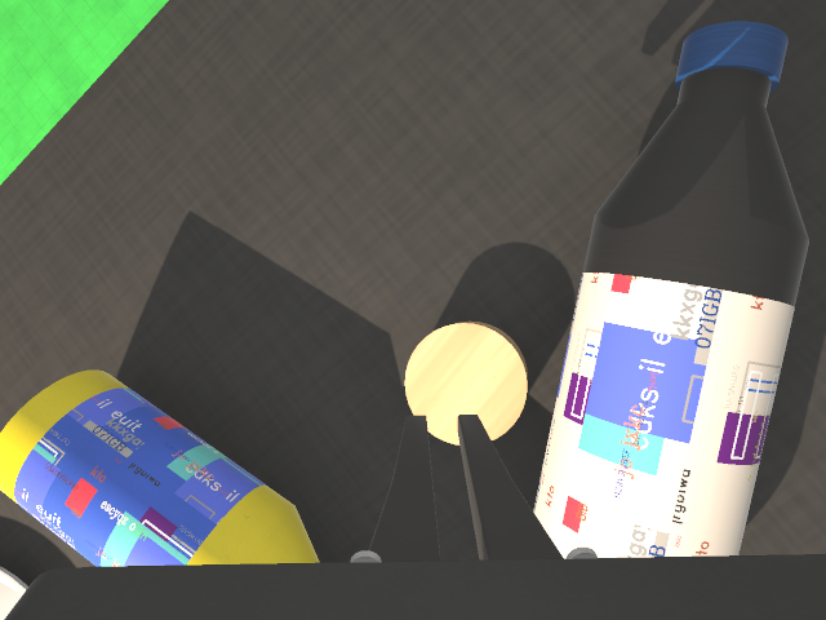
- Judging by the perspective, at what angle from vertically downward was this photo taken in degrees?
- 12 degrees
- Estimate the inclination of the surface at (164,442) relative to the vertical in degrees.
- 15 degrees
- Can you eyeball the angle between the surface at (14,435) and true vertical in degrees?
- 75 degrees
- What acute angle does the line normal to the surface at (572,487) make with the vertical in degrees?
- 47 degrees
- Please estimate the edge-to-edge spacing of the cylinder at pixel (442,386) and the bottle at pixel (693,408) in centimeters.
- 1.1 centimeters
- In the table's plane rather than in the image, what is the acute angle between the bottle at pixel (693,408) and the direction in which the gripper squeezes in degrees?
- 79 degrees
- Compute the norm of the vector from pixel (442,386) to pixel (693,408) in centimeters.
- 8.9 centimeters
